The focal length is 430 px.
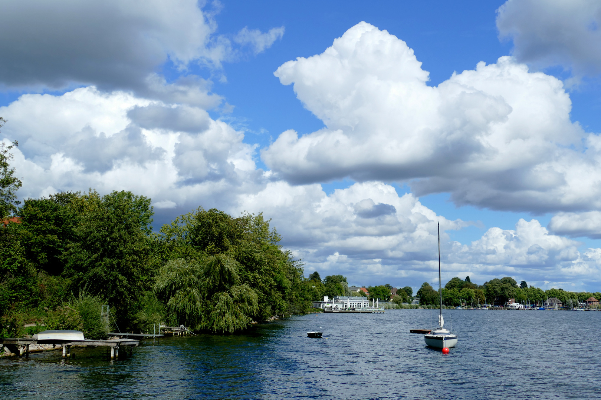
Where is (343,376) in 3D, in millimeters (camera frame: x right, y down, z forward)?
(3342, 13669, 33594)

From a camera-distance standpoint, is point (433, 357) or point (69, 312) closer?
point (69, 312)

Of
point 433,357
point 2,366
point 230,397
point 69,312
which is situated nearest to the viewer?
point 230,397

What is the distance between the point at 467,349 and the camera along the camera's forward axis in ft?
174

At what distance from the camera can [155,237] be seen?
79938mm

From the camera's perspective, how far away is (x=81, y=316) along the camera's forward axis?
3944 centimetres

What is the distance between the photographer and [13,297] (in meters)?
38.5

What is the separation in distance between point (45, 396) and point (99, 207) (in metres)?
30.9

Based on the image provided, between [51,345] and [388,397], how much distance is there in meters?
30.3

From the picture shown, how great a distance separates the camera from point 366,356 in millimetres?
45469

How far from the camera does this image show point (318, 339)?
202ft

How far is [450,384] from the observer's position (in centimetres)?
3158

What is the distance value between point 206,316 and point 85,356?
17690 millimetres

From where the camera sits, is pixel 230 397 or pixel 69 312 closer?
pixel 230 397

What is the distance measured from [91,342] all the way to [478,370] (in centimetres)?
3265

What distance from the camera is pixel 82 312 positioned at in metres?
39.8

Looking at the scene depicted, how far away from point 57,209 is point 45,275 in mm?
10343

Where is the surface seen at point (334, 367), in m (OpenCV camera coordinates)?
(2.89, 14.49, 37.41)

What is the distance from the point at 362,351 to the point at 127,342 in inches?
1031

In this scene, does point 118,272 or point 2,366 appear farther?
point 118,272

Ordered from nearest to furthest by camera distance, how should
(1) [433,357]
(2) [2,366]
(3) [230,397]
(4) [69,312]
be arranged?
1. (3) [230,397]
2. (2) [2,366]
3. (4) [69,312]
4. (1) [433,357]

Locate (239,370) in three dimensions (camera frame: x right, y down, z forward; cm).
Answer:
(-471, 1308, 3334)

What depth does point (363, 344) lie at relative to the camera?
57.8 metres
